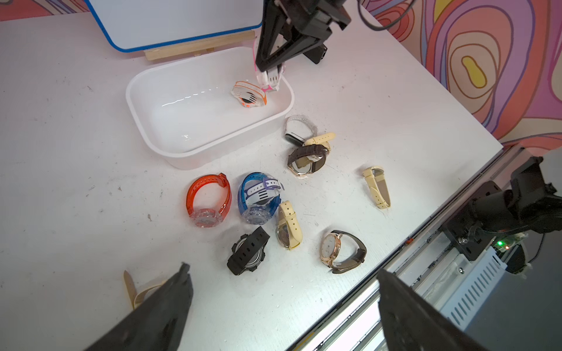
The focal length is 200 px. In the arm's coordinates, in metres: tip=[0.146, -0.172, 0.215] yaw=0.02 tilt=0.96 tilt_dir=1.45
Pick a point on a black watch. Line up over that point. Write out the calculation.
Black watch: at (248, 255)
Where the gripper would land: (253, 282)
Offset right in the picture ≈ -0.010 m
Offset up in the picture ≈ 0.027 m
Picture right, in the arm's axes = (cos(yaw), sin(yaw)) = (cos(0.02), sin(0.02)) = (1.000, 0.020)
Picture up, in the arm's axes = (-sin(yaw), cos(yaw)) = (-0.020, 1.000)
Move = offset right · picture right + offset up · picture up = -0.010 · (1.000, 0.020) + 0.027 · (-0.020, 1.000) = (-0.011, 0.027) m
Goal = tip + move = (0.146, -0.172) + (-0.011, 0.027) = (0.135, -0.145) m
Distance to move = √((-0.011)² + 0.027²) = 0.029 m
Already lined up (within 0.02 m)? 0.029 ≥ 0.02, so no
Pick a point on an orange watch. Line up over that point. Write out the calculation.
Orange watch: at (250, 95)
Where the gripper would land: (253, 282)
Offset right in the picture ≈ -0.026 m
Offset up in the picture ≈ 0.310 m
Picture right, in the arm's axes = (cos(yaw), sin(yaw)) = (cos(0.02), sin(0.02)) = (1.000, 0.020)
Picture up, in the arm's axes = (-sin(yaw), cos(yaw)) = (-0.020, 1.000)
Move = offset right · picture right + offset up · picture up = -0.026 · (1.000, 0.020) + 0.310 · (-0.020, 1.000) = (-0.032, 0.309) m
Goal = tip + move = (0.146, -0.172) + (-0.032, 0.309) = (0.114, 0.137) m
Distance to move = √((-0.032)² + 0.309²) = 0.311 m
Already lined up (within 0.02 m)? 0.311 ≥ 0.02, so no
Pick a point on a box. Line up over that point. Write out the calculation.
Box: at (133, 102)
Where the gripper would land: (253, 282)
Offset right in the picture ≈ -0.193 m
Offset up in the picture ≈ 0.221 m
Picture right, in the arm's axes = (cos(yaw), sin(yaw)) = (cos(0.02), sin(0.02)) = (1.000, 0.020)
Picture up, in the arm's axes = (-sin(yaw), cos(yaw)) = (-0.020, 1.000)
Move = offset right · picture right + offset up · picture up = -0.193 · (1.000, 0.020) + 0.221 · (-0.020, 1.000) = (-0.197, 0.217) m
Goal = tip + move = (0.146, -0.172) + (-0.197, 0.217) = (-0.051, 0.045) m
Distance to move = √((-0.197)² + 0.217²) = 0.293 m
Already lined up (within 0.02 m)? 0.293 ≥ 0.02, so no
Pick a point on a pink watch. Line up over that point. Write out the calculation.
Pink watch: at (267, 81)
Where the gripper would land: (253, 282)
Offset right in the picture ≈ -0.004 m
Offset up in the picture ≈ 0.215 m
Picture right, in the arm's axes = (cos(yaw), sin(yaw)) = (cos(0.02), sin(0.02)) = (1.000, 0.020)
Picture up, in the arm's axes = (-sin(yaw), cos(yaw)) = (-0.020, 1.000)
Move = offset right · picture right + offset up · picture up = -0.004 · (1.000, 0.020) + 0.215 · (-0.020, 1.000) = (-0.008, 0.215) m
Goal = tip + move = (0.146, -0.172) + (-0.008, 0.215) = (0.138, 0.043) m
Distance to move = √((-0.008)² + 0.215²) = 0.215 m
Already lined up (within 0.02 m)? 0.215 ≥ 0.02, so no
